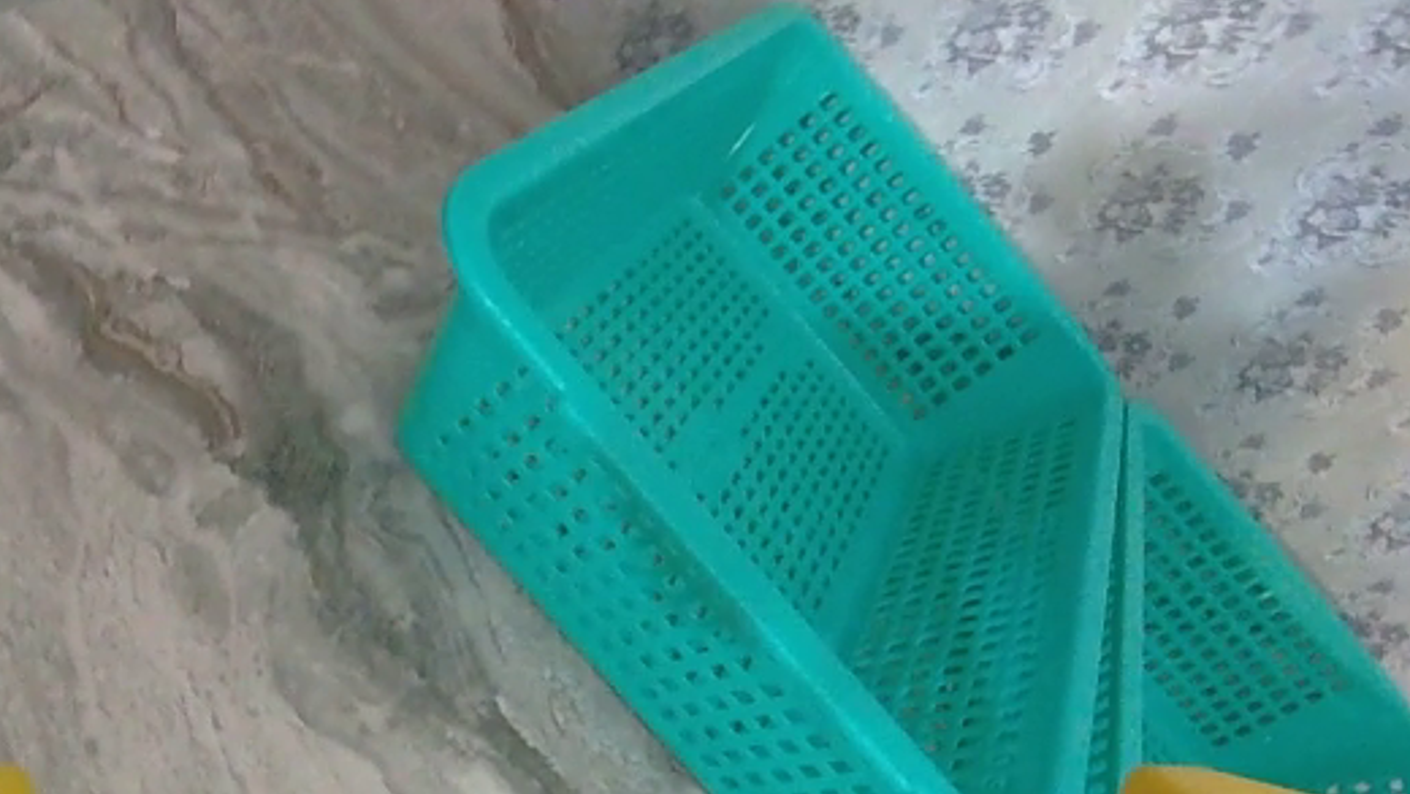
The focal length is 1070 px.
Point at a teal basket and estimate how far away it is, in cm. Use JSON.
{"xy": [752, 399], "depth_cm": 51.2}
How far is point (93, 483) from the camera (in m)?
0.29
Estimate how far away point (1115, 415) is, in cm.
51.2
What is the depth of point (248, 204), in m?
0.38
